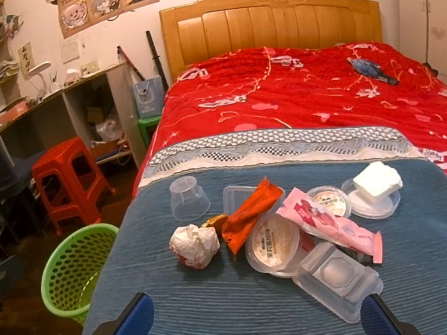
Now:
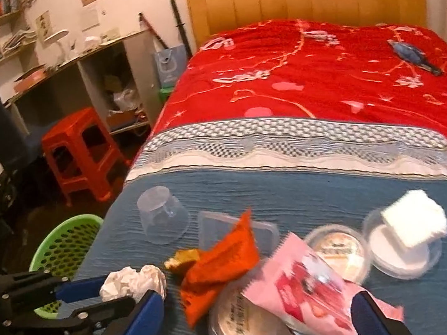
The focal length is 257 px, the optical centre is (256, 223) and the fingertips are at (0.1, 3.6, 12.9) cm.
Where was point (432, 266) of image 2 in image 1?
[395, 209]
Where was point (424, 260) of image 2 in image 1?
[389, 207]
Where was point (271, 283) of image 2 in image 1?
[291, 208]
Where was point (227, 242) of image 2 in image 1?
[253, 197]
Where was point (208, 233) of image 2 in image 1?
[230, 203]
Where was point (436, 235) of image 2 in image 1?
[394, 187]
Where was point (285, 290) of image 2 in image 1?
[301, 210]
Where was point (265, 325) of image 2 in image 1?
[288, 245]
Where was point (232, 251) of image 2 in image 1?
[259, 199]
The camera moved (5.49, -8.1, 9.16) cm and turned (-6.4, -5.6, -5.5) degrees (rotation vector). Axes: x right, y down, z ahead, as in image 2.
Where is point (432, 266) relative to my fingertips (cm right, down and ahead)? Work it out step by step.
Same point in image 1: (395, 209)
Lens distortion: too large to triangulate
Estimated depth ~ 22.5 cm
Right of the camera ~ 18.7 cm
Down from the camera ~ 4.6 cm
From the fingertips = (right, down, depth) - fingertips = (18.7, 4.6, 22.5) - (0.1, 3.6, 12.9) = (18.6, 1.0, 9.6) cm
Between the fingers? no
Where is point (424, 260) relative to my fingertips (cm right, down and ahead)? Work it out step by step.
Same point in image 1: (389, 207)
Lens distortion: too large to triangulate
Estimated depth ~ 23.4 cm
Right of the camera ~ 18.2 cm
Down from the camera ~ 4.1 cm
From the fingertips = (right, down, depth) - fingertips = (18.2, 4.1, 23.4) - (0.1, 3.6, 12.9) = (18.1, 0.5, 10.5) cm
Between the fingers? no
